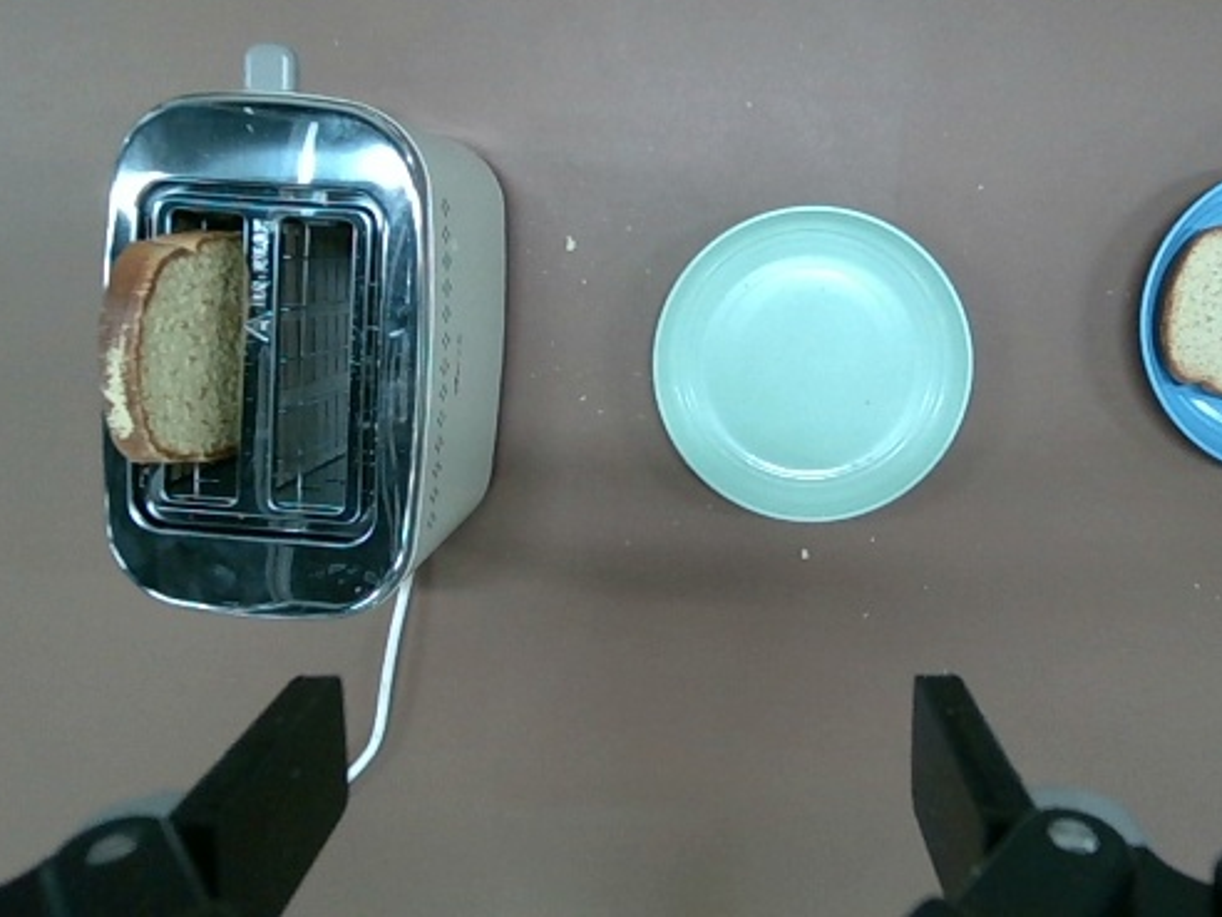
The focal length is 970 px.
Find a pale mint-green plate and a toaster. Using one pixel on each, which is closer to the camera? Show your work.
Pale mint-green plate: pixel (815, 339), depth ≈ 61.5 cm
Toaster: pixel (368, 219), depth ≈ 44.1 cm
Depths: 44.1 < 61.5
Closer: toaster
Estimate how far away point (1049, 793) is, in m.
0.645
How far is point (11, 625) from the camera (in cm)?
65.6
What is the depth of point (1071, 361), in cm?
62.0
